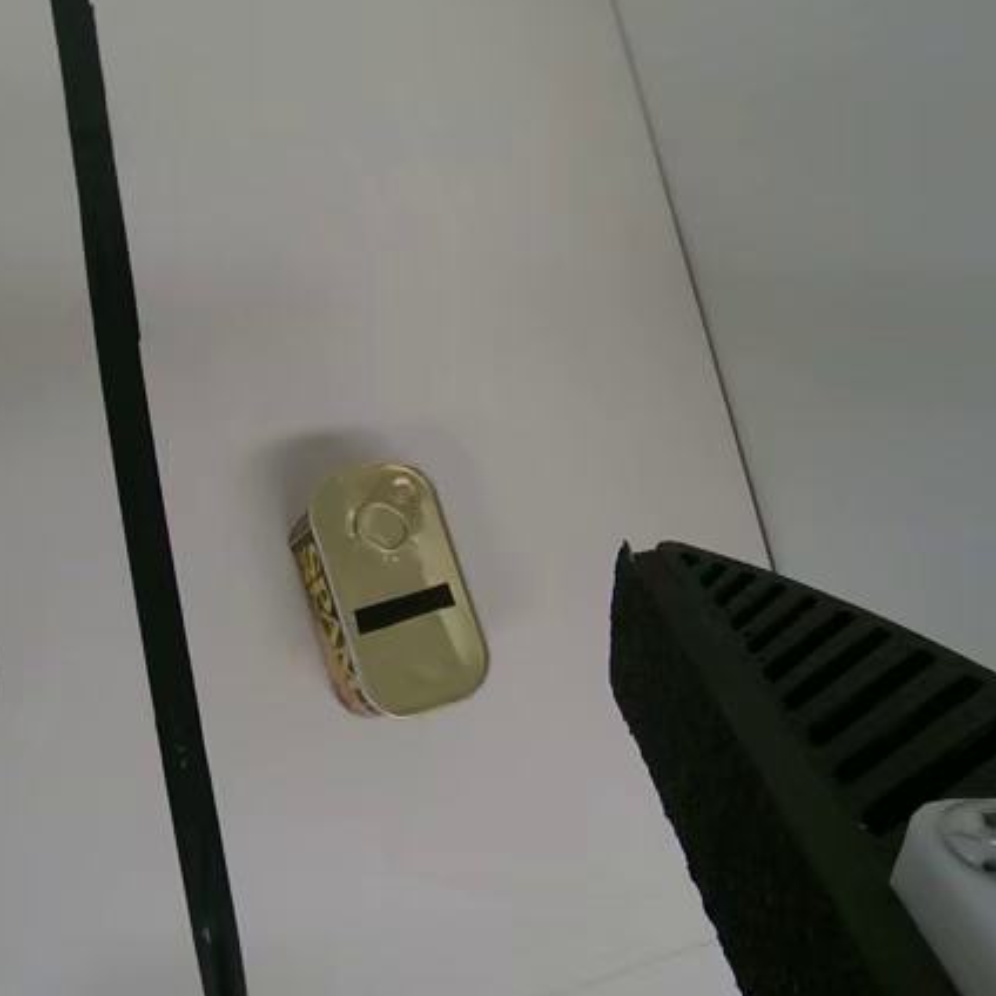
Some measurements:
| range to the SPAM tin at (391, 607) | 37 centimetres |
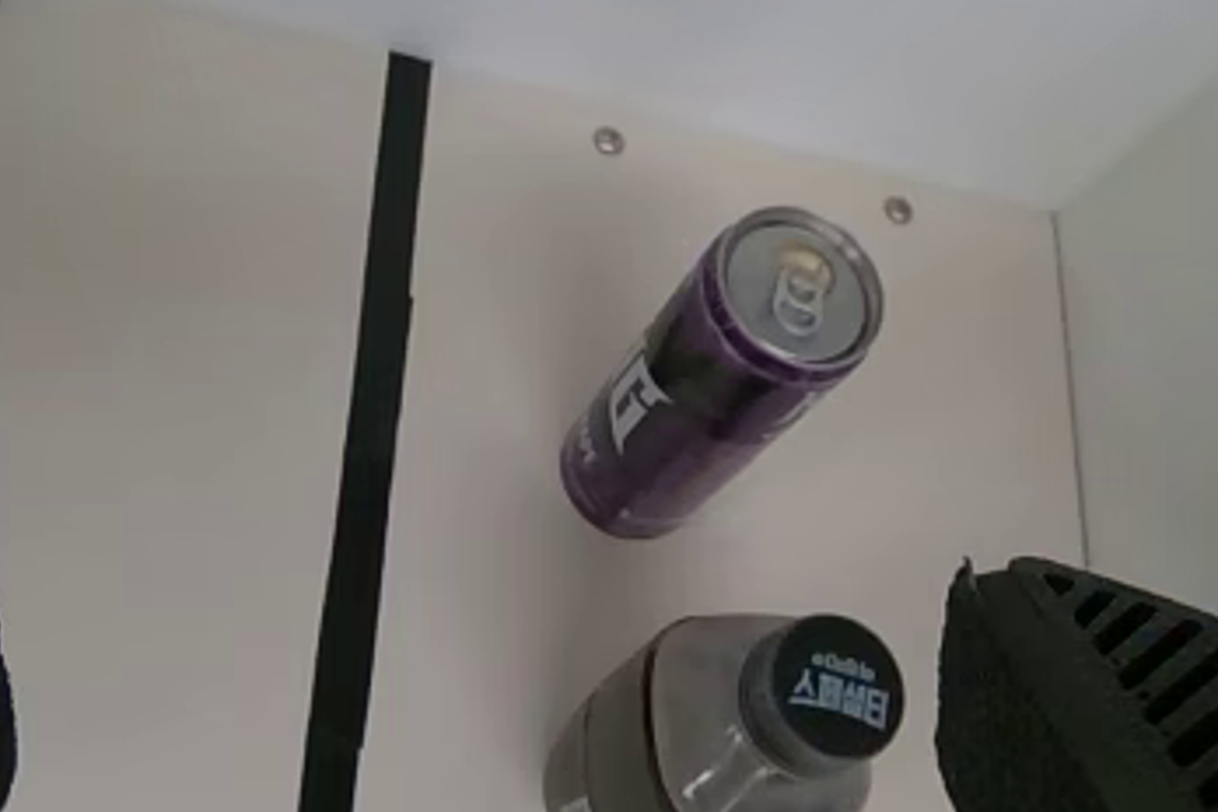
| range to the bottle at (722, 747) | 37 centimetres |
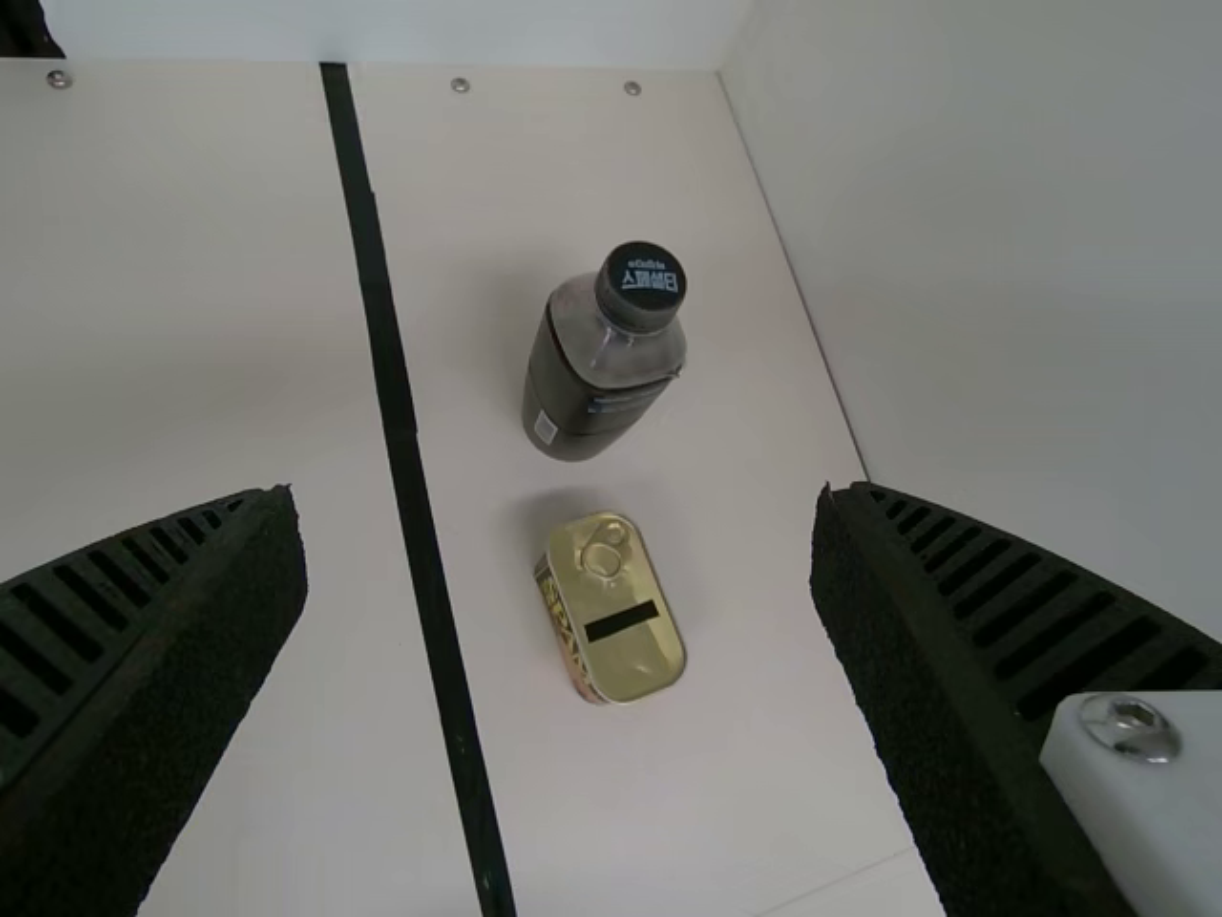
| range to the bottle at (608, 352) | 36 centimetres |
